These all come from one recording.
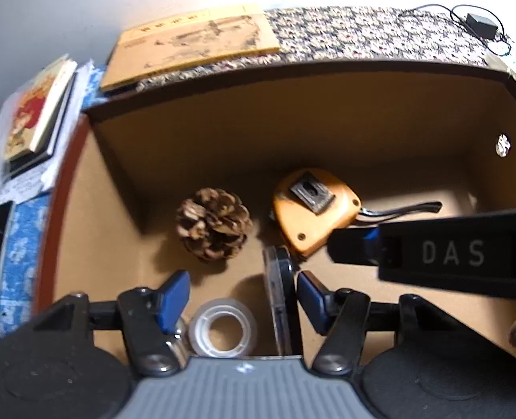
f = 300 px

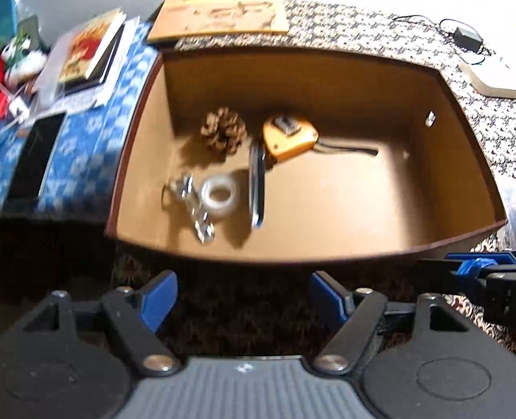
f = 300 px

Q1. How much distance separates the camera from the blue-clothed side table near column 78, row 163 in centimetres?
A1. Around 35.5cm.

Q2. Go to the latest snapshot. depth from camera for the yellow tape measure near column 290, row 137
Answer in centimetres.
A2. The depth is 32.8cm.

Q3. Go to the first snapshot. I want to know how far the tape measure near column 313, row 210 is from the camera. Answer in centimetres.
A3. Roughly 20.5cm.

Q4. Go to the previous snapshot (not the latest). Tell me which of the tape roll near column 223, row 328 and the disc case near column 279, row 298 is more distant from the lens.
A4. The tape roll, it's more distant.

